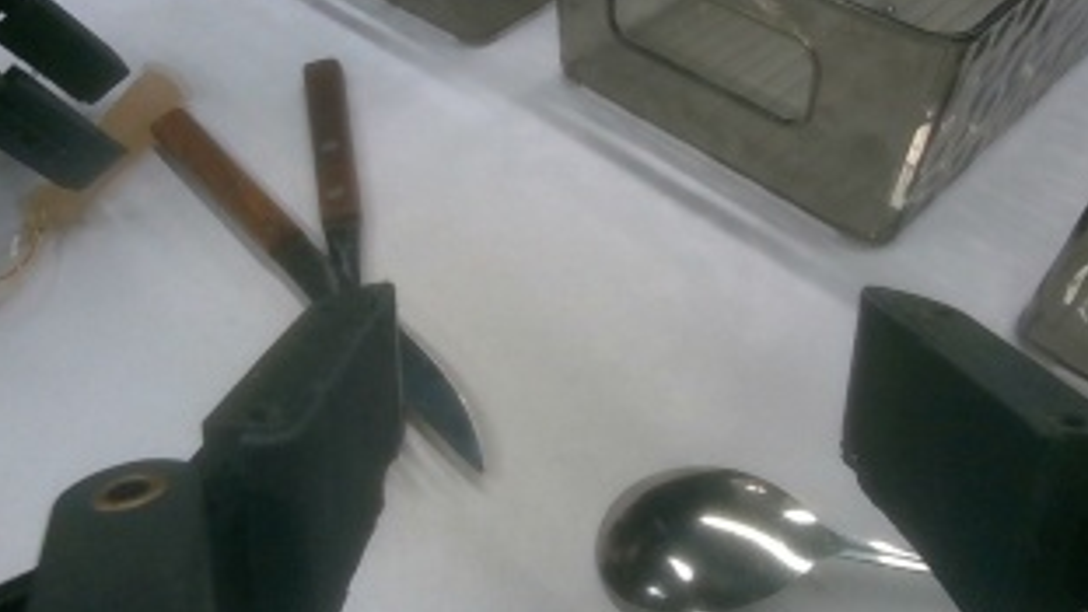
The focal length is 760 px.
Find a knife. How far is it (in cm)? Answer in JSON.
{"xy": [194, 152], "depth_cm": 28.0}
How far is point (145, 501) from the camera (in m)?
0.062
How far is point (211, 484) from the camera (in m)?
0.066
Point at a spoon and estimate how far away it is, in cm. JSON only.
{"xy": [708, 536], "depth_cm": 17.9}
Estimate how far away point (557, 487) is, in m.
0.197
